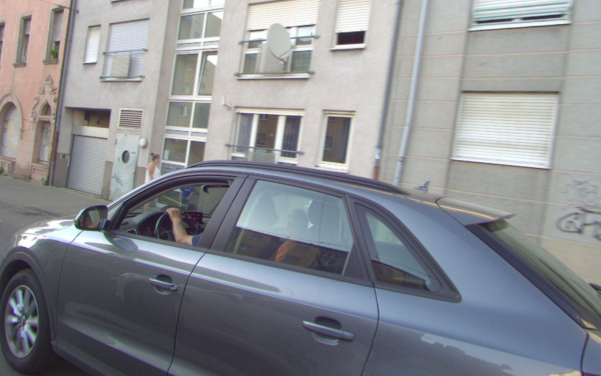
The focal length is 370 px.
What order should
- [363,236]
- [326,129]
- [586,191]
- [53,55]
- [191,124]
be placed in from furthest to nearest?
[53,55]
[191,124]
[326,129]
[586,191]
[363,236]

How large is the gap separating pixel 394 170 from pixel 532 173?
7.95 ft

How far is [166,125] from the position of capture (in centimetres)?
1207

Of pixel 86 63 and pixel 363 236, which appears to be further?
pixel 86 63

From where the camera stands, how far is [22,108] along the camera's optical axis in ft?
52.6

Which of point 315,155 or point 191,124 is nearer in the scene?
point 315,155

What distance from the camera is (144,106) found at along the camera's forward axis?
11.8 meters

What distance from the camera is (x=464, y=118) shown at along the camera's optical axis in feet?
24.5

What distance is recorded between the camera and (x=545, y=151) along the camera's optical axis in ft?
22.4

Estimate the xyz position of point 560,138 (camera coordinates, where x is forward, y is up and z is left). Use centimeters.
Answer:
(660, 82, -447)

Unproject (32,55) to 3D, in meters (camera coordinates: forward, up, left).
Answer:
(15.80, 5.56, 11.66)

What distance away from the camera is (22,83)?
1618 centimetres

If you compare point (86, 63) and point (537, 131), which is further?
point (86, 63)

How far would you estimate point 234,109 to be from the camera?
398 inches

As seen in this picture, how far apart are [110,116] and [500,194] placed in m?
14.9

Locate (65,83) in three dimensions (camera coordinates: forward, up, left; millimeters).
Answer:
(14117, 3880, 9098)

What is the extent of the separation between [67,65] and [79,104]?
180 cm

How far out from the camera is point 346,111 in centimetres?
849

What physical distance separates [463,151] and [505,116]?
37.1 inches

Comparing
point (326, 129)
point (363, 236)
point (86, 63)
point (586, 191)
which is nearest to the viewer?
point (363, 236)

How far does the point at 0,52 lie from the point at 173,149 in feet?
44.7

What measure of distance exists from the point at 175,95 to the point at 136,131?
1.74 metres

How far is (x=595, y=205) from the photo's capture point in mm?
6351
